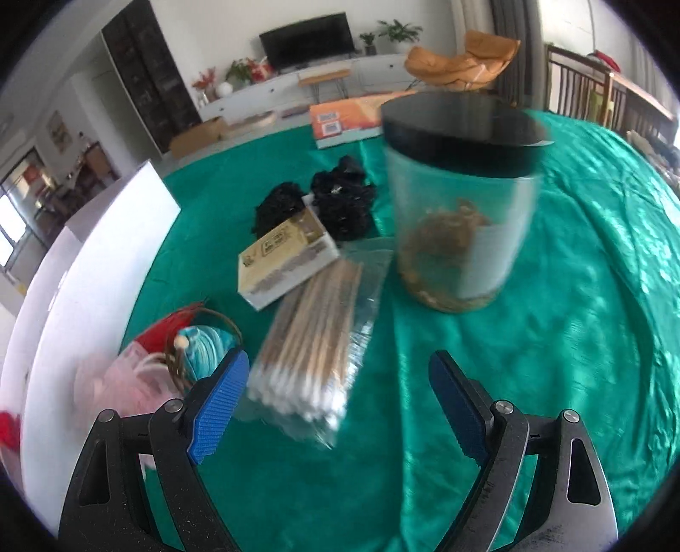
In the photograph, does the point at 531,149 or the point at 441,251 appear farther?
the point at 441,251

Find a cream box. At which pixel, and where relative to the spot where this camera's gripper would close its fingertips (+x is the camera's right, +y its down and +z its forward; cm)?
(285,260), offset (-3.6, -5.2, 4.8)

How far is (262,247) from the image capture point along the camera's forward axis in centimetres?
19.7

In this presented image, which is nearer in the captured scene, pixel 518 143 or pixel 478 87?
pixel 518 143

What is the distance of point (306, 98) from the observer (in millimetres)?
2129

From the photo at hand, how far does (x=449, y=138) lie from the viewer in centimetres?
7.9

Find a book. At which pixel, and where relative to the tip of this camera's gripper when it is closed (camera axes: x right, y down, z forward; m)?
(343, 121), offset (0.009, -0.278, 0.213)

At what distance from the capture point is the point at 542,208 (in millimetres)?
195

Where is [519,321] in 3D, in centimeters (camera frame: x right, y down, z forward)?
(12.4, 2.6, 14.6)

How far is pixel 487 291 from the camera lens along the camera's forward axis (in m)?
0.148

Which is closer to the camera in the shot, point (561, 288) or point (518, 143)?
point (518, 143)

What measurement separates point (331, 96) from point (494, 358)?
106.81 inches

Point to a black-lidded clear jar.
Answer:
[459,229]

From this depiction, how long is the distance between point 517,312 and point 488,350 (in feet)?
0.124

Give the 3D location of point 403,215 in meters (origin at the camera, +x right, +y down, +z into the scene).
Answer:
(0.034, -0.034, 0.129)

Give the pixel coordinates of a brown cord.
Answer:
(171, 359)

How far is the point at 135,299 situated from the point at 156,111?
3359 millimetres

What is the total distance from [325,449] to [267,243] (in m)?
0.151

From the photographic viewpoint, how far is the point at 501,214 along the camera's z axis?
0.098 m

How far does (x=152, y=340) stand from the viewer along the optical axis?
16.4 centimetres

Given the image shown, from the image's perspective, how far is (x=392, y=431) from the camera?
5.11 inches
